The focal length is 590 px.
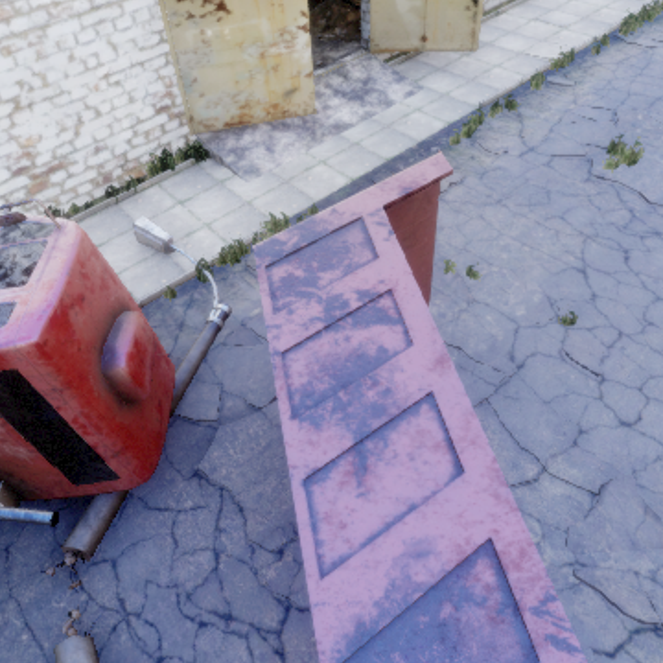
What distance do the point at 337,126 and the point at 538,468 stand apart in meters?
8.72

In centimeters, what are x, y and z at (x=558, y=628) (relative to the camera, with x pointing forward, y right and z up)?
(381, 128, -166)

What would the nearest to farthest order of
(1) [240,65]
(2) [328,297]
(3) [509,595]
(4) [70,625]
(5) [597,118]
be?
(3) [509,595], (2) [328,297], (4) [70,625], (1) [240,65], (5) [597,118]

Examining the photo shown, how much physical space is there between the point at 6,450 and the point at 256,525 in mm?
3008

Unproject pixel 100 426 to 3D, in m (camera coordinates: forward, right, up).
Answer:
(6.37, -2.50, -0.97)

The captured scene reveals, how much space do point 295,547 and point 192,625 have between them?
1.35 metres

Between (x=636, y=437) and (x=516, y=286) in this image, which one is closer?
(x=636, y=437)

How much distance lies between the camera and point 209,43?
1118cm

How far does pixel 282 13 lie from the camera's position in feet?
36.3

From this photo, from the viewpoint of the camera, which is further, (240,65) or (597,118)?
(597,118)

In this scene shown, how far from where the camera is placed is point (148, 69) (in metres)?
11.0

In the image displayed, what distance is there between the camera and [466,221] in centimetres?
1089

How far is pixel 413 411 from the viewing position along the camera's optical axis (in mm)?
4774

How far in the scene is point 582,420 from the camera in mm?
8252

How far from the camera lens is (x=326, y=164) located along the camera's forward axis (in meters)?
12.3

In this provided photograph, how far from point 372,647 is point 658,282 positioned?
26.7ft

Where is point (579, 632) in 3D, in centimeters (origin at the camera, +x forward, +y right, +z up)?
(675, 247, -296)

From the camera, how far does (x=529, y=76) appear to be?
14055 mm

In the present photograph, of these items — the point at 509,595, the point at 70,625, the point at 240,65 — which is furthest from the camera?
the point at 240,65

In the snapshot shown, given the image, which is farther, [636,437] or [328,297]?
[636,437]

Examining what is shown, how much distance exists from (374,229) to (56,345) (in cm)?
337

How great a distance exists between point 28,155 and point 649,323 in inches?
432

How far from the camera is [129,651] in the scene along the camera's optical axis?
671 centimetres
